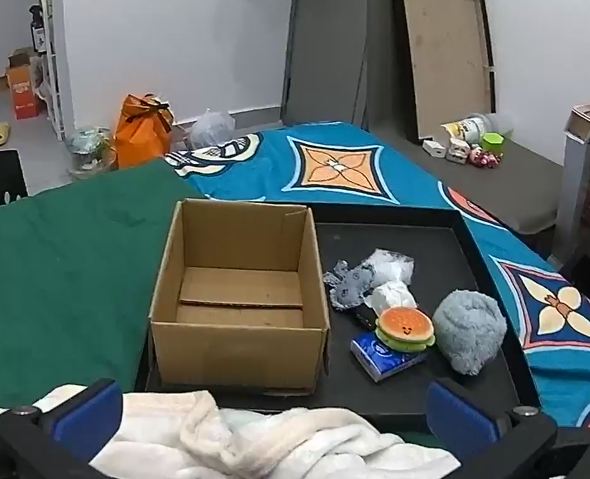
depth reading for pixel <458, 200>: 76.2 centimeters
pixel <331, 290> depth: 56.1 centimeters
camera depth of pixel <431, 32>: 100.8 centimeters
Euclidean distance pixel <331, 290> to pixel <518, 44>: 93.6 centimeters
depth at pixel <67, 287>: 53.8 centimeters
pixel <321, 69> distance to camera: 176.2 centimeters
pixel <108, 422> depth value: 11.2 centimeters
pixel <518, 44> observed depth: 105.1 centimeters
